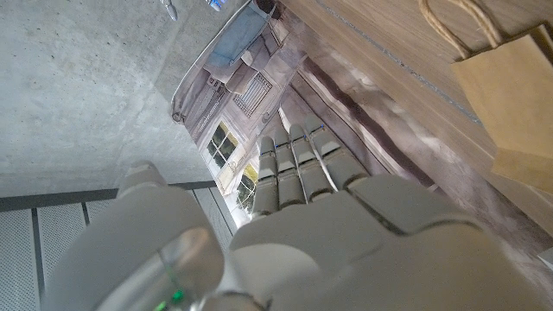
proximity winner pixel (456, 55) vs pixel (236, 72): Pixel (456, 55).
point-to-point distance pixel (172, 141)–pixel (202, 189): 68.1 centimeters.
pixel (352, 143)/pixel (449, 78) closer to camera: Pixel (449, 78).
